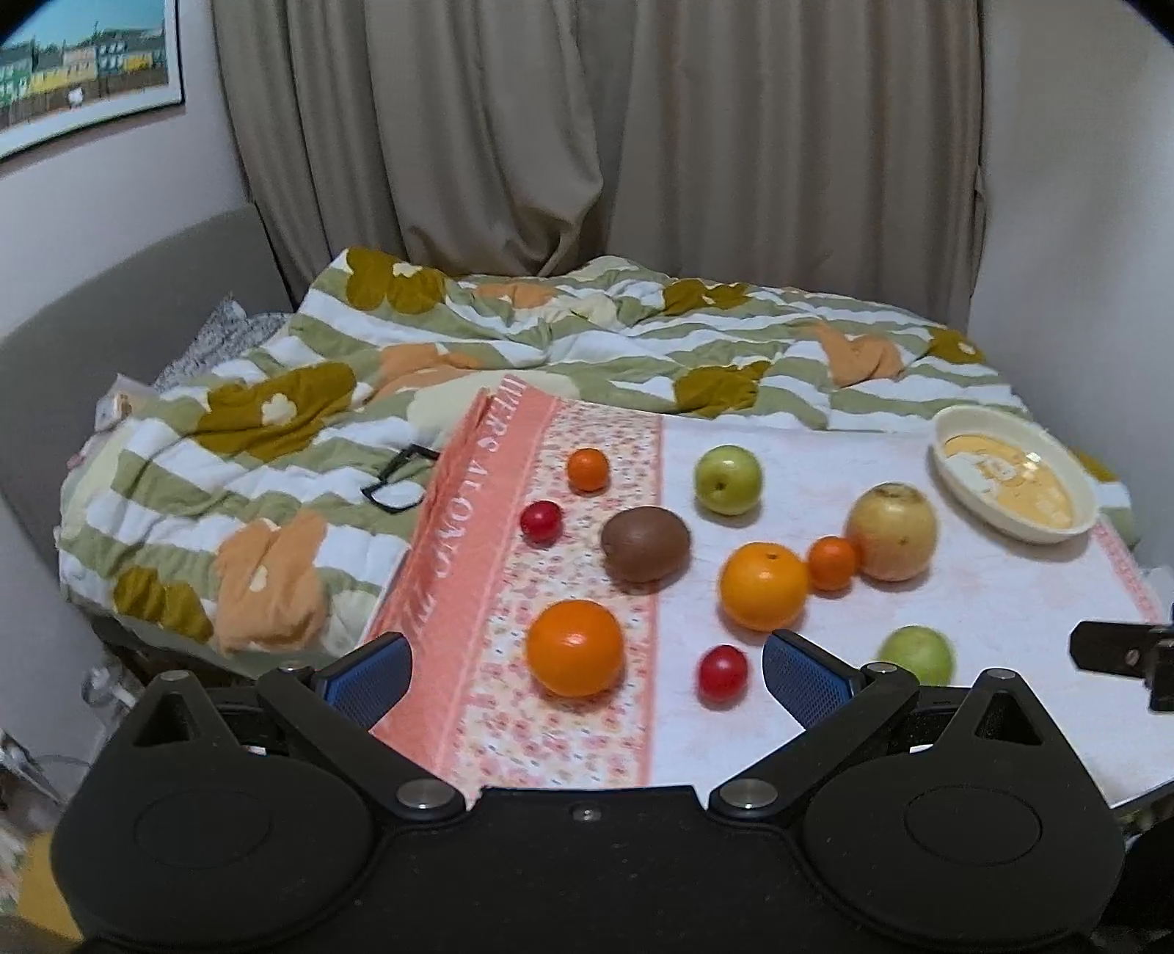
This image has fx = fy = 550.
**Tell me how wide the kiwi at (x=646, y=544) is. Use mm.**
roughly 60 millimetres

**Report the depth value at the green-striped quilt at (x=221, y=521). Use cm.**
I'd estimate 72.9 centimetres.

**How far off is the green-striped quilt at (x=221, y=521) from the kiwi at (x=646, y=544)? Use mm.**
roughly 720 millimetres

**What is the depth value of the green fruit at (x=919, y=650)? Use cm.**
It's about 26.1 centimetres away.

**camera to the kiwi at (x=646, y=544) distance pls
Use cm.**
About 35.6 centimetres.

